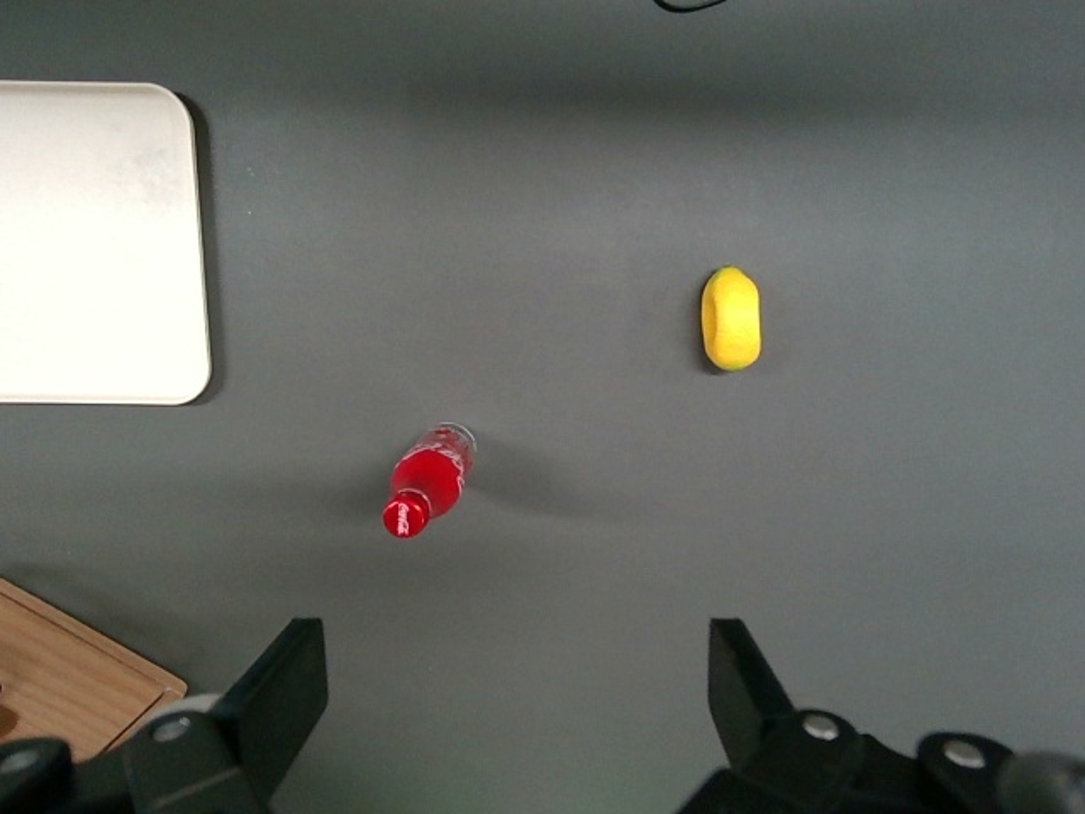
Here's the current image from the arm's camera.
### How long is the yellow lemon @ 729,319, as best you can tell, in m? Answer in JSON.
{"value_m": 0.087}

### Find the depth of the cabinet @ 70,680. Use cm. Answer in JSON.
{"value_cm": 56.1}

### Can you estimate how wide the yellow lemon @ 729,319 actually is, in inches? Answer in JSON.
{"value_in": 1.9}

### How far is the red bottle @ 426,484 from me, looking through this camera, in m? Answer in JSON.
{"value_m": 0.447}

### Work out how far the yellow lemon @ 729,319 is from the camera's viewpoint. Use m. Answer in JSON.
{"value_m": 0.529}

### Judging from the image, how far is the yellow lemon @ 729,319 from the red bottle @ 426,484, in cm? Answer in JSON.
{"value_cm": 27.4}

